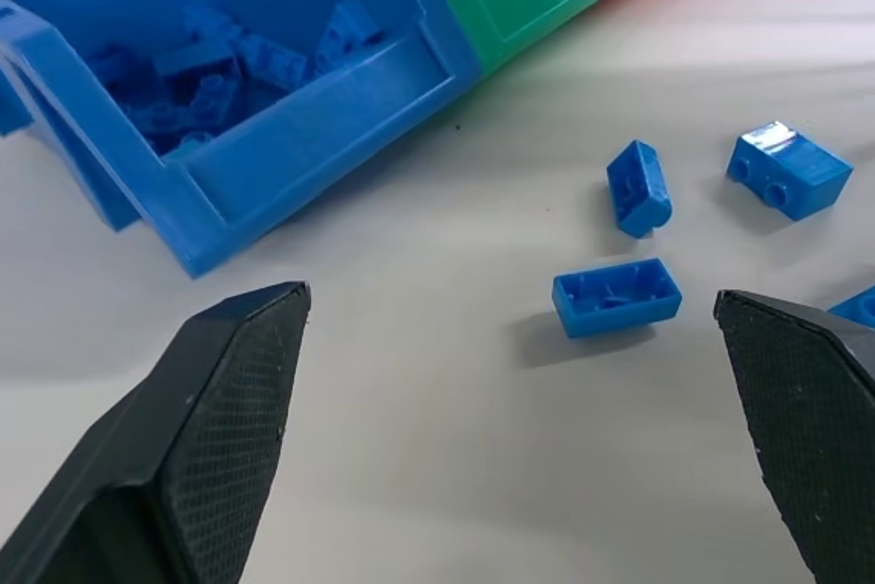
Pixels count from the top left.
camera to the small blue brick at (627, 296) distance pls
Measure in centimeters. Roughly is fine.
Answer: 17cm.
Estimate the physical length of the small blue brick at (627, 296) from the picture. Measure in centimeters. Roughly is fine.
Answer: 3cm.
